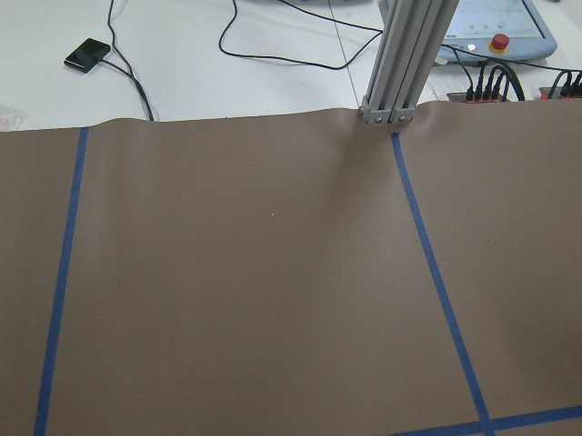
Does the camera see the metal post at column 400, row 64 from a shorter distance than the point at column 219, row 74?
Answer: Yes.
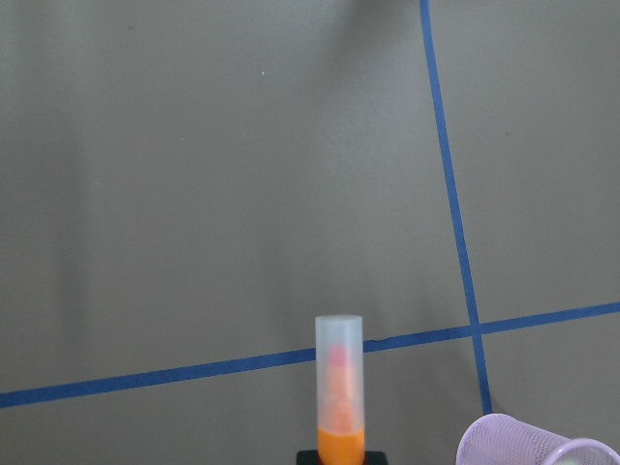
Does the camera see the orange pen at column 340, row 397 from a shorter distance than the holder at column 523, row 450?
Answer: Yes.
